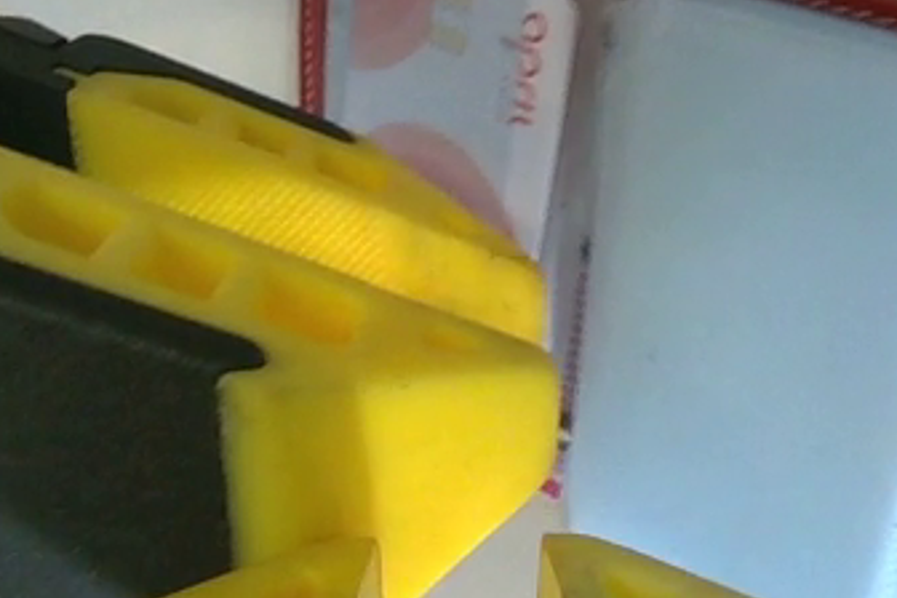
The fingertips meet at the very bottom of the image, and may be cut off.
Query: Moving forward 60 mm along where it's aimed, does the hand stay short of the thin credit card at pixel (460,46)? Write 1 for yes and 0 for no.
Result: 1
